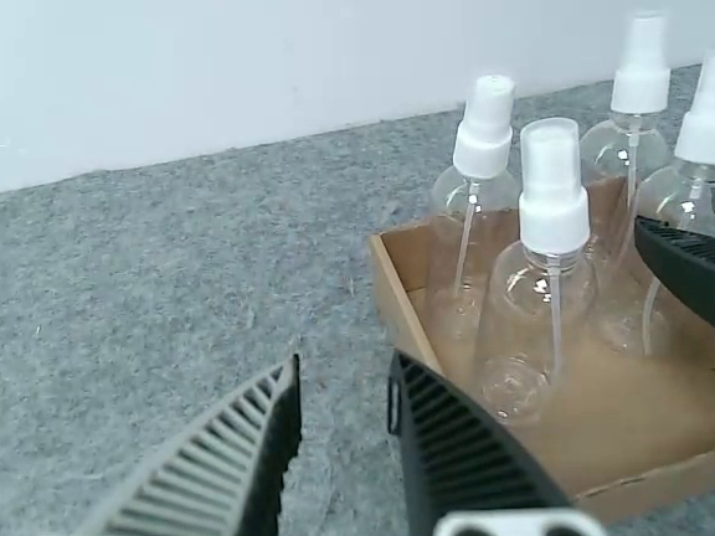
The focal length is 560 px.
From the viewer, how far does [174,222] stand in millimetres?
467

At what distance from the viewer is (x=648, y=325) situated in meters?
0.33

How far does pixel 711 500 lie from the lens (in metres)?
0.27

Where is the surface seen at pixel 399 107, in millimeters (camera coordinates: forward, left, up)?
(560, -41, 160)

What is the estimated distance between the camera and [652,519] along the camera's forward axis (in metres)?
0.27

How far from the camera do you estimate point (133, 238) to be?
1.494 ft

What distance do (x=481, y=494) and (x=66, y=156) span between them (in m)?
0.55

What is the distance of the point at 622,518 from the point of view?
262 millimetres

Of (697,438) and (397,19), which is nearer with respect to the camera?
(697,438)

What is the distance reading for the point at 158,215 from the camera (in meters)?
0.47

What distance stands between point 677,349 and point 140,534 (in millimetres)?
337

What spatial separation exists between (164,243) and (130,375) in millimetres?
123

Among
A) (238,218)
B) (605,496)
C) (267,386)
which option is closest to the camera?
(267,386)

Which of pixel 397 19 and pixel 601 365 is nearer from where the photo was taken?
pixel 601 365

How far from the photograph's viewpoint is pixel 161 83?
1.639 feet

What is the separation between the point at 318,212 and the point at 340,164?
0.211 ft

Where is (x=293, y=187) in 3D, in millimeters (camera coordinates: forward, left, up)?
(490, 56, 70)

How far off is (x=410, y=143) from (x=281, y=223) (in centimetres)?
14.9

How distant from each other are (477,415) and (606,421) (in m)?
0.24

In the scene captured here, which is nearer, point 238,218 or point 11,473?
point 11,473

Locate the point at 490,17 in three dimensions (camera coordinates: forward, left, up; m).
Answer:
(0.519, -0.122, 0.228)

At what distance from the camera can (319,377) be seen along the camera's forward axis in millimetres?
354

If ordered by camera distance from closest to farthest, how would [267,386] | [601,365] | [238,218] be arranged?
[267,386] → [601,365] → [238,218]
